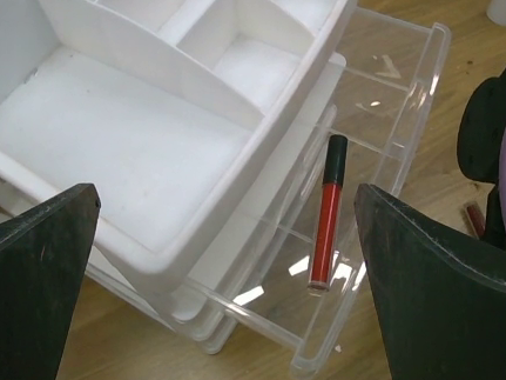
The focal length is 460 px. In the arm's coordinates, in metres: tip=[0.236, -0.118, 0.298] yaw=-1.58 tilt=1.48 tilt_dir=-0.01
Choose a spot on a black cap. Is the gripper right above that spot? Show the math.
Black cap: pixel (334, 172)
Spot straight below the gripper: (257, 352)
Offset right in the picture ≈ 0.057 m
Offset up in the picture ≈ 0.083 m
Picture right, in the arm's axes = (cos(yaw), sin(yaw)) = (cos(-1.58), sin(-1.58)) = (-0.009, -1.000)
Picture up, in the arm's axes = (-sin(yaw), cos(yaw)) = (1.000, -0.009)
Move = offset right × picture right + offset up × picture up = 0.057 × (-0.009, -1.000) + 0.083 × (1.000, -0.009) = (0.082, -0.058) m
New position = tip + move = (0.236, -0.118) + (0.082, -0.058) = (0.318, -0.176) m
Length of the move = √(0.082² + (-0.058)²) = 0.100 m
Lined up (within 0.02 m)? 0.100 ≥ 0.02, so no
